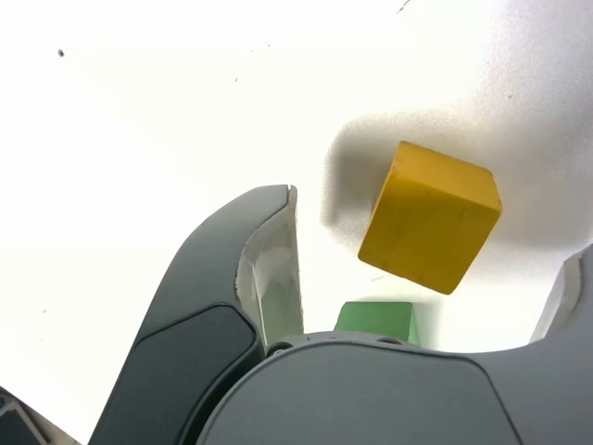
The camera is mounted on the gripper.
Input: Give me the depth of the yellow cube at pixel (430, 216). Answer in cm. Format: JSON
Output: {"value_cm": 13.1}
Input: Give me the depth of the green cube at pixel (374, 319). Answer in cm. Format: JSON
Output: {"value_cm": 19.6}
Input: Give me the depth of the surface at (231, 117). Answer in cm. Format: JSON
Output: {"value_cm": 18.2}
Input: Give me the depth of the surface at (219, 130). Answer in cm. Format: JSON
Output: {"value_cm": 18.8}
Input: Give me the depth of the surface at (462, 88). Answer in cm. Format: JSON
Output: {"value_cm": 14.2}
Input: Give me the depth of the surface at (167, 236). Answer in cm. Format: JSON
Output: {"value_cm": 23.8}
